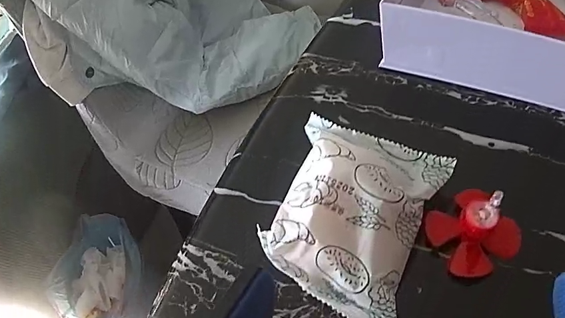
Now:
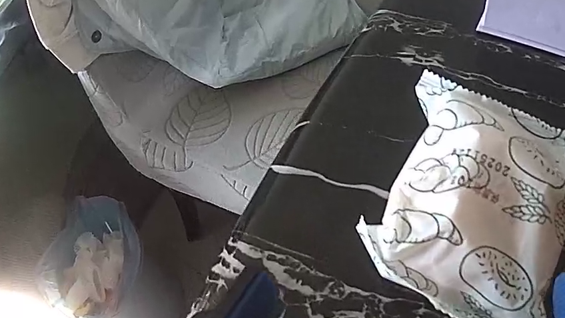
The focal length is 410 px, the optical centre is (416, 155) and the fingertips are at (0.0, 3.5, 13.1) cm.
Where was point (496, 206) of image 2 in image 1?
[341, 217]
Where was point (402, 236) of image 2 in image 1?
[278, 238]
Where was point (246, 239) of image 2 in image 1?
[193, 243]
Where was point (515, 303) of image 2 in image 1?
[356, 288]
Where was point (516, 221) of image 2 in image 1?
[356, 227]
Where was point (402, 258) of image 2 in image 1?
[281, 253]
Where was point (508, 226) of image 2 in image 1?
[350, 231]
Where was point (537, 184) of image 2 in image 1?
[374, 200]
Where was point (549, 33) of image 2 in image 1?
[436, 66]
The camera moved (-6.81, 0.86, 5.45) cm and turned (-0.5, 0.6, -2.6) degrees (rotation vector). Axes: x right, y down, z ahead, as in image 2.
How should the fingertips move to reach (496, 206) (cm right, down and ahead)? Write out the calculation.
In image 1: (341, 217)
Lens distortion: small
With the camera's turn undone = (341, 217) rotated by (0.5, -0.6, 2.6) degrees = (334, 210)
Parallax in x = 334 - 496 = -162 px
Pixels from centre = 334 - 416 = -82 px
Depth = (focal length · move right - pixels from centre · move ahead) / parallax = (410 · (-6.81) - (-82) · 5.45) / (-162) = (-2792.1 - (-446.9)) / (-162) = -2345.2 / (-162) = 14.5 cm
Right of the camera = (x - centre x) · depth / focal length = (496 - 416) · 14.5 / 410 = 2.8 cm
Down from the camera = (y - centre y) · depth / focal length = (206 - 155) · 14.5 / 410 = 1.8 cm
From the fingertips = (right, down, depth) - fingertips = (2.8, 1.8, 14.5) - (0.0, 3.5, 13.1) = (2.8, -1.7, 1.4) cm
Would the fingertips close on that exact spot? no
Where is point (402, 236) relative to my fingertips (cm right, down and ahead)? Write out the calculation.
In image 1: (278, 238)
Lens distortion: too large to triangulate
Estimated depth ≈ 14.2 cm
Right of the camera = (x - centre x) · depth / focal length = (402 - 416) · 14.2 / 410 = -0.5 cm
Down from the camera = (y - centre y) · depth / focal length = (236 - 155) · 14.2 / 410 = 2.8 cm
From the fingertips = (right, down, depth) - fingertips = (-0.5, 2.8, 14.2) - (0.0, 3.5, 13.1) = (-0.5, -0.7, 1.1) cm
Would the fingertips close on that exact spot? maybe
